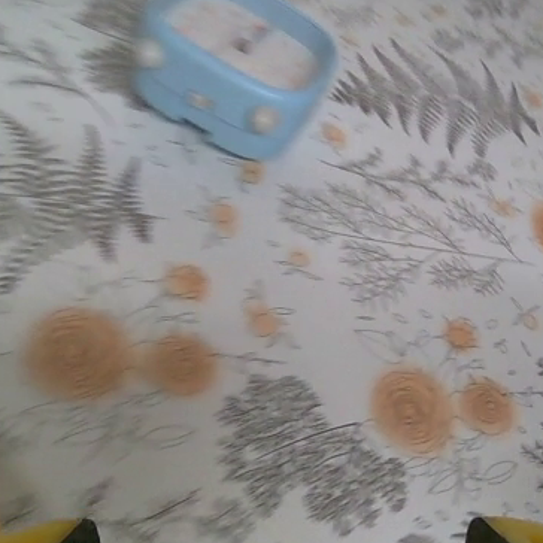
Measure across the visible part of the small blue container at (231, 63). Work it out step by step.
Actual size: about 8.7 cm
Opposite edges: (145, 10), (313, 110)
Size in the image = sqrt((313 - 145)^2 + (110 - 10)^2) = 196 px
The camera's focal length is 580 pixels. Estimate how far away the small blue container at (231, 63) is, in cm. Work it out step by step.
Depth = focal length * actual size / size in the image = 580 * 8.7 / 196 = 25.7 cm
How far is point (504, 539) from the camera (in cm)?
7.9
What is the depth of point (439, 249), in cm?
31.6
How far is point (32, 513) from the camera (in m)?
0.20
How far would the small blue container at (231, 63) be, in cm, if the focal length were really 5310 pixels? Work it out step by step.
Depth = focal length * actual size / size in the image = 5310 * 8.7 / 196 = 235.7 cm
